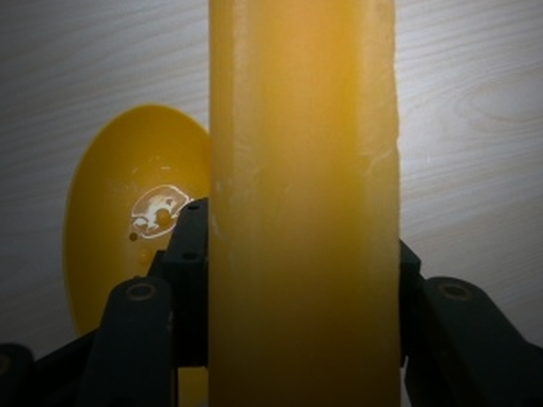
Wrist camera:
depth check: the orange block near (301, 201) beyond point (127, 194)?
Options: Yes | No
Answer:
No
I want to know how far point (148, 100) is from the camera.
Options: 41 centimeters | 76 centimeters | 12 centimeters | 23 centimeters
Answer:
23 centimeters
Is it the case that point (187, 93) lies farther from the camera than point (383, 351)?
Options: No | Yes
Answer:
Yes
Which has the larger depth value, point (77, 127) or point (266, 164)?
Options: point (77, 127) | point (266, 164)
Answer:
point (77, 127)
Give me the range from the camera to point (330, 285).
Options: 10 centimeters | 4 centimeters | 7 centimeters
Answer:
7 centimeters
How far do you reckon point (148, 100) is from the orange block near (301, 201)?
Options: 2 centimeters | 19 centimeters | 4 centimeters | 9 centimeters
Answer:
19 centimeters
